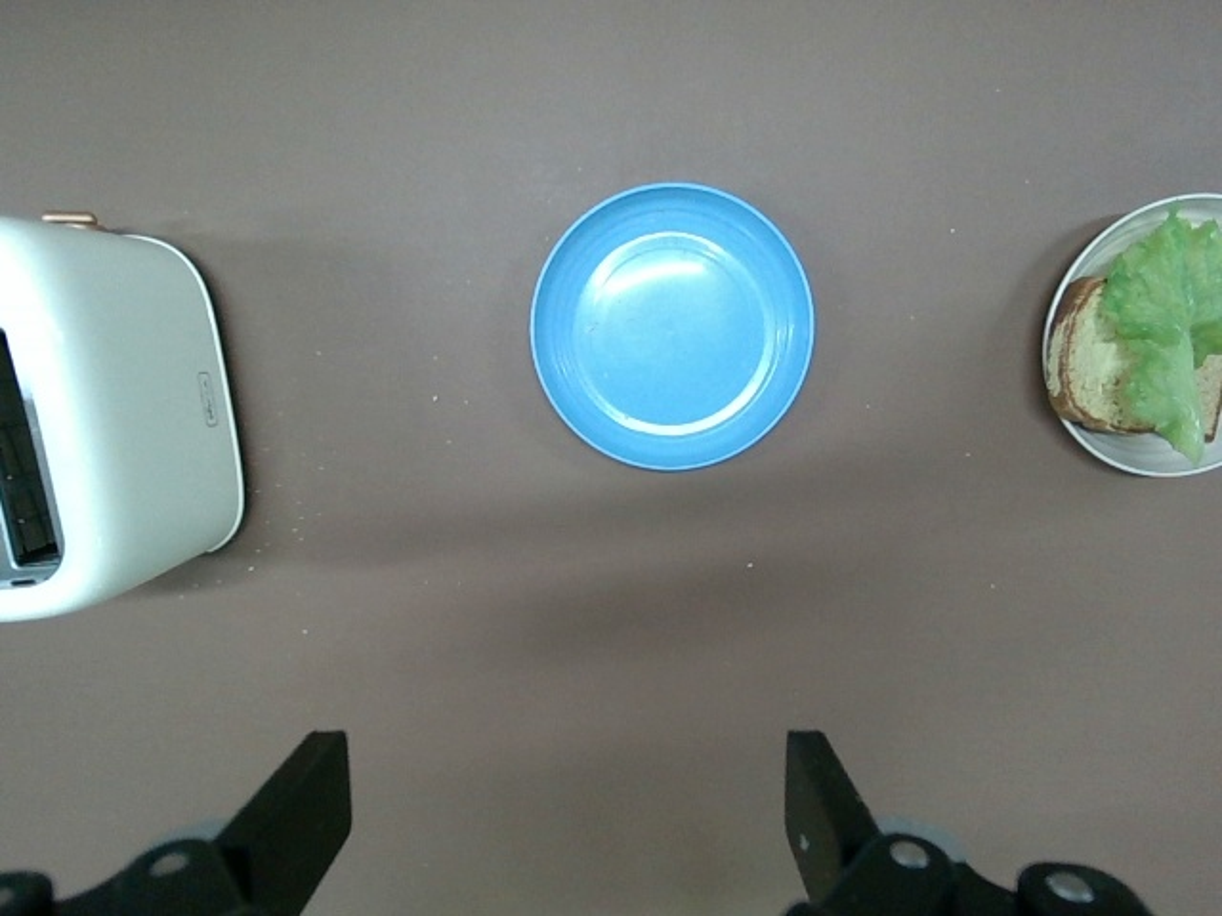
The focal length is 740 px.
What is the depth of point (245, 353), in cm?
54.3
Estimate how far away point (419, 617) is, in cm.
58.0
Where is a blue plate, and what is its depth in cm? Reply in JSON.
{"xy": [673, 315], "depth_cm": 53.2}
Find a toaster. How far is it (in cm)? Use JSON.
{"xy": [121, 462], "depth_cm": 41.4}
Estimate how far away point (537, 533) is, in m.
0.57
